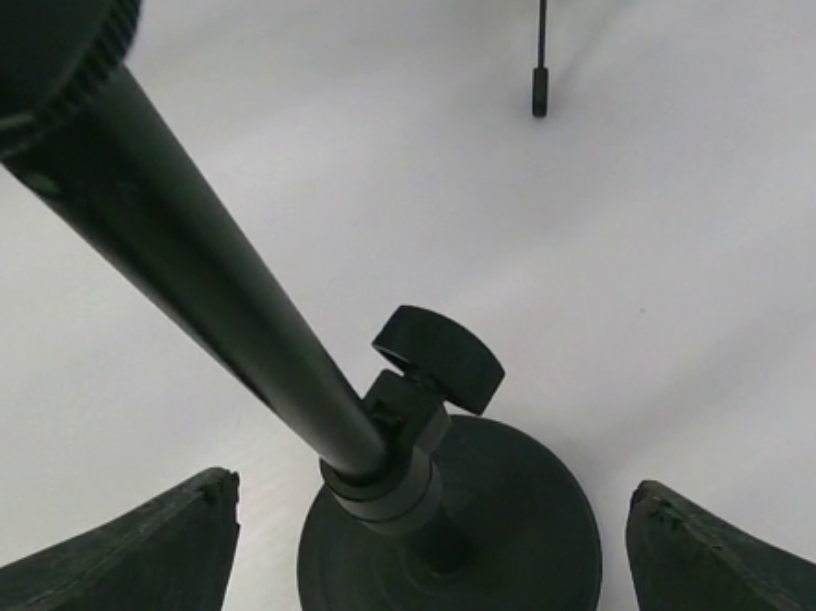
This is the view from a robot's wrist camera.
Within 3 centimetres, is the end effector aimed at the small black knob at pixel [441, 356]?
yes
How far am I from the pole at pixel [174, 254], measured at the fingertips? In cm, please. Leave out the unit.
8.7
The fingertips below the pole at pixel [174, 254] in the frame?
yes
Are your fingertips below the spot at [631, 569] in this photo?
no
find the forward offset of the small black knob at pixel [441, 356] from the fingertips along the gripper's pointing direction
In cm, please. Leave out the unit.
2.5
